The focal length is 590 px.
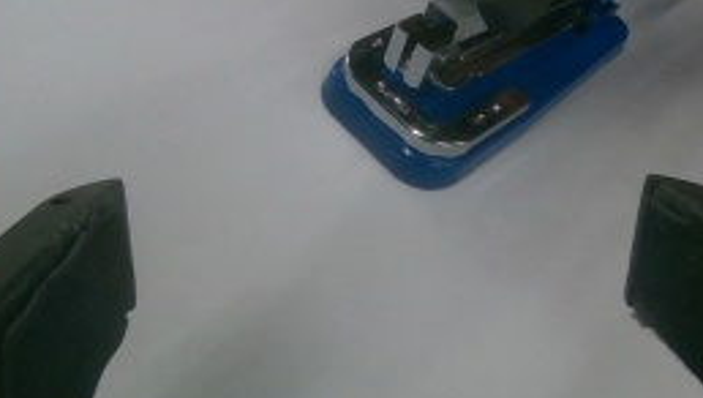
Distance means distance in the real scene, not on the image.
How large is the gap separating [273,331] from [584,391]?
0.277 feet

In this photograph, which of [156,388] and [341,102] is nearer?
[156,388]

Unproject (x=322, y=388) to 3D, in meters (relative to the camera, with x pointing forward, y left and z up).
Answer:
(0.149, 0.007, -0.047)

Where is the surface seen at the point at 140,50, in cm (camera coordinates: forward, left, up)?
(20.1, 7.4, 5.2)

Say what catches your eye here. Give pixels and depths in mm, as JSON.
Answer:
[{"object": "stapler", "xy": [480, 94], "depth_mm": 194}]

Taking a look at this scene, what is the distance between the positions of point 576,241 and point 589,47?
0.09 meters

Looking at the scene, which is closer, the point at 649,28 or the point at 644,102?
the point at 644,102

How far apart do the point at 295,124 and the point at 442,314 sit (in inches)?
3.05

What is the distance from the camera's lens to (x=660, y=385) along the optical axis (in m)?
0.17

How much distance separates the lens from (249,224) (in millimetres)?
171

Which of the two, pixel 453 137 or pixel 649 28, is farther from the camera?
pixel 649 28

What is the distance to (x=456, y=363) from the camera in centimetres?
16.0

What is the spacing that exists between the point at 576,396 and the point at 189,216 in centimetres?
11.6

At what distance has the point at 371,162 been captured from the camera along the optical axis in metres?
0.19

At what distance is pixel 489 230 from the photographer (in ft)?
0.61

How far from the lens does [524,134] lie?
0.21m

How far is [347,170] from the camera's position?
7.47 inches

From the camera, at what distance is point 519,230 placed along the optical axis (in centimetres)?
19.0
